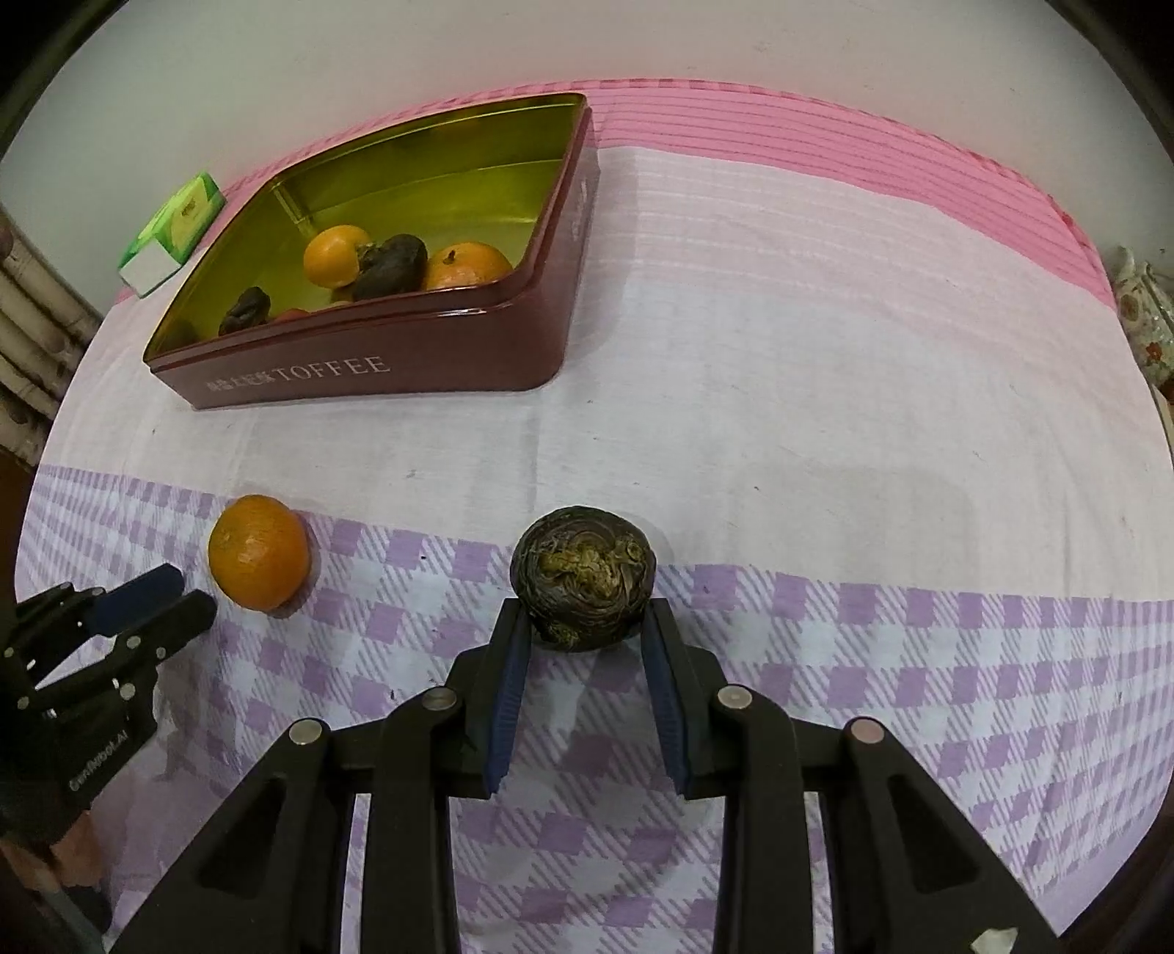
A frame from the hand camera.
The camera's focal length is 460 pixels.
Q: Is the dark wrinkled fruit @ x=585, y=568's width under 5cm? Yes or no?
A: yes
